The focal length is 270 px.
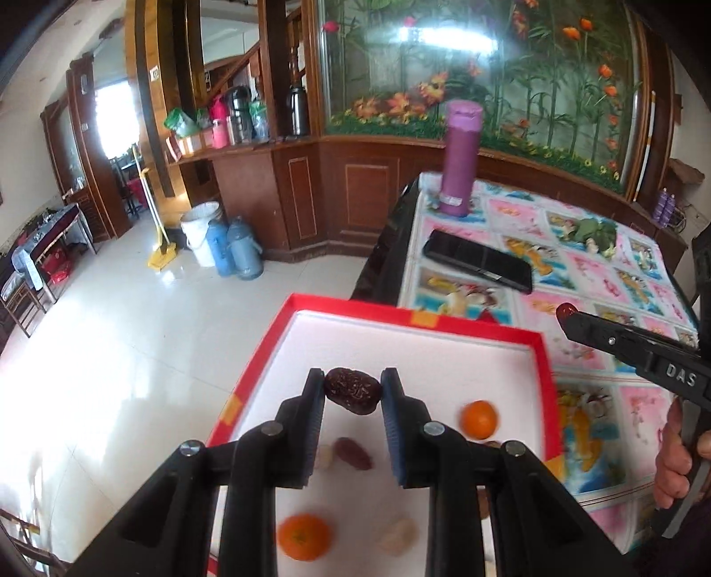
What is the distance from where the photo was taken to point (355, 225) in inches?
60.27

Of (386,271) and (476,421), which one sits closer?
(476,421)

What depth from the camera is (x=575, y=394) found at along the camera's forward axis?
0.686 ft

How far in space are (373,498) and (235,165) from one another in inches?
60.44

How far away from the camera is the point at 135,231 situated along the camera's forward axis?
2.35m

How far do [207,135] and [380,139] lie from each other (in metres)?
1.07

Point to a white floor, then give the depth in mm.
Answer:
(318, 285), 1500 mm

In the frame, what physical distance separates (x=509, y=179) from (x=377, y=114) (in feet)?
2.34

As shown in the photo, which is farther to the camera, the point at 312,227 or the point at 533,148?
the point at 312,227

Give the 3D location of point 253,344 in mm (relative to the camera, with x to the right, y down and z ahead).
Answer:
(-460, 180, 1226)

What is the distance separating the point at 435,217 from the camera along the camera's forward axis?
464mm

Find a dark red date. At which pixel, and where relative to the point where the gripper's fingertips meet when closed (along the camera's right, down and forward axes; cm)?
(352, 391), offset (0.1, 0.2, -1.5)

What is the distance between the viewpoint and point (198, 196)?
5.346 feet

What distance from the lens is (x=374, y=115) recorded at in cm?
110.0

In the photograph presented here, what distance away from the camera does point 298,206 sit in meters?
1.43

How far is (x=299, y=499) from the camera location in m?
0.16

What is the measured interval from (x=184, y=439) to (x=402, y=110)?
1752 mm

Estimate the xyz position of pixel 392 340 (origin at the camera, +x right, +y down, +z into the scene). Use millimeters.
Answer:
(39, 33, 259)

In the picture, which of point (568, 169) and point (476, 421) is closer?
point (476, 421)
